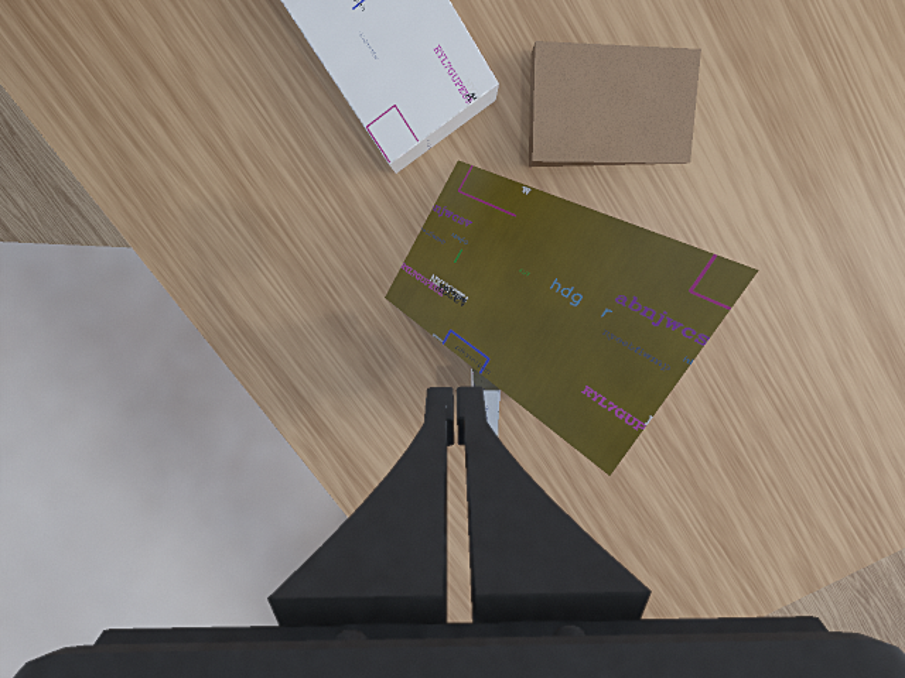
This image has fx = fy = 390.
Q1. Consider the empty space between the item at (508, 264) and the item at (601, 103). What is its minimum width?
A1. 0.9 inches.

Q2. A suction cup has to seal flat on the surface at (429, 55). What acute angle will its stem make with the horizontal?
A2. 90 deg.

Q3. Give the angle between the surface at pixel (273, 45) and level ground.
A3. 0 deg.

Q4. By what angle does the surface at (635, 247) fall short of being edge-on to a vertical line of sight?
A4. 51 deg.

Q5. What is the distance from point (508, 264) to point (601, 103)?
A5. 5.5 inches.

